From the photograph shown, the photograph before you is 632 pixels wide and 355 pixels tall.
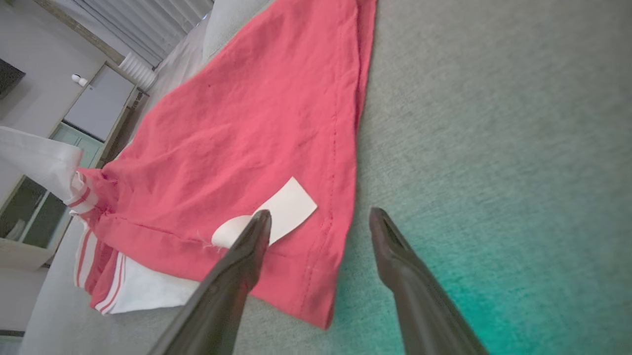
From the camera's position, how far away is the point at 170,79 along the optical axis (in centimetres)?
245.5

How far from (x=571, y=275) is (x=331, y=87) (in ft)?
0.448

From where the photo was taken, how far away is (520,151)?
0.090m

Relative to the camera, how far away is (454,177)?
0.099m

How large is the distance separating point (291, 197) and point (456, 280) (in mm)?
87

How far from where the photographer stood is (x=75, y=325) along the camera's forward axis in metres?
0.244

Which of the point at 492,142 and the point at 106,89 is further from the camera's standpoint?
the point at 106,89

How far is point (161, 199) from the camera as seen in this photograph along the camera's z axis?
0.186m

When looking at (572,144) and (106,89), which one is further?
(106,89)

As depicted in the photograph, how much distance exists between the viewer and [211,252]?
0.146 metres

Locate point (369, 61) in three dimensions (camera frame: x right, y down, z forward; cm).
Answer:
(3.1, -7.9, 14.1)

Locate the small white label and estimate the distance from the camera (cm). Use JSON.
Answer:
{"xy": [292, 205], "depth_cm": 13.4}

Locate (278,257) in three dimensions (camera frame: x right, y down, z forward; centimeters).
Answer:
(-2.0, 3.2, 12.9)

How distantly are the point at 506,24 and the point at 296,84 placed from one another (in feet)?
0.376

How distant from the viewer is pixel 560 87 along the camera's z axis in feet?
0.291

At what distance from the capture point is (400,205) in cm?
10.7

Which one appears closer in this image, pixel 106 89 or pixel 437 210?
pixel 437 210

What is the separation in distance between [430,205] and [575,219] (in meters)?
0.046
